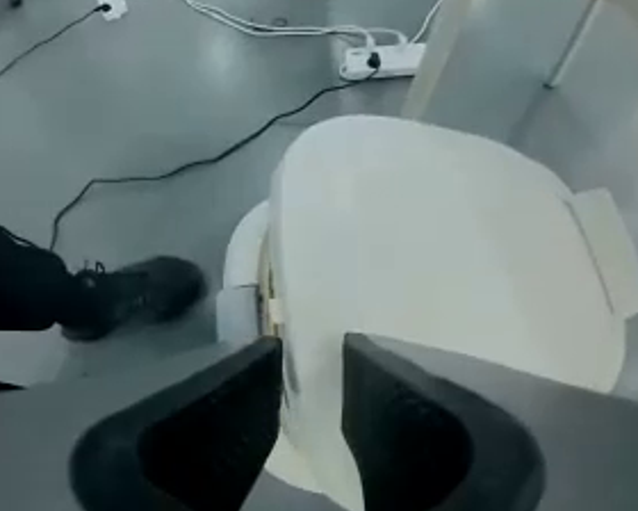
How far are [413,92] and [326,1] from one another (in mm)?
586

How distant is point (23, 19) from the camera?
993mm

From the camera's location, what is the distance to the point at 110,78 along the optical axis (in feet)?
2.721

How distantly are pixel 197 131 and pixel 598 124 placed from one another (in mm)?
1011

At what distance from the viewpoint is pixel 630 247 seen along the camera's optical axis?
21.6 cm

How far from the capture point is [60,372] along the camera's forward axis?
0.624m

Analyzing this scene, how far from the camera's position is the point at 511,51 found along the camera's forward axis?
2.539 ft

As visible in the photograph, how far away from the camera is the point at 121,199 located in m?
0.716

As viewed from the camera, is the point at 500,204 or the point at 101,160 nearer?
the point at 500,204

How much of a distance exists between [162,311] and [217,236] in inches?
6.99

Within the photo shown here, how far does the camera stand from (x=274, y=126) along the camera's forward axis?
2.444 feet

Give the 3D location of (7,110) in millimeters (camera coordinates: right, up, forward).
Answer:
(-1019, 405, 827)

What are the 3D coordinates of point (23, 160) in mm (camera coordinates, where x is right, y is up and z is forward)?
(-822, 216, 764)

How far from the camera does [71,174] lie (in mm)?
743

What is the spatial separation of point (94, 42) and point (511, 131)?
129.7cm

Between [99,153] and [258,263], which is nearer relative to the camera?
[258,263]

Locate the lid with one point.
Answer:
(459,238)

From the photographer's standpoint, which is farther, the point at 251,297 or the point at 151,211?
the point at 151,211
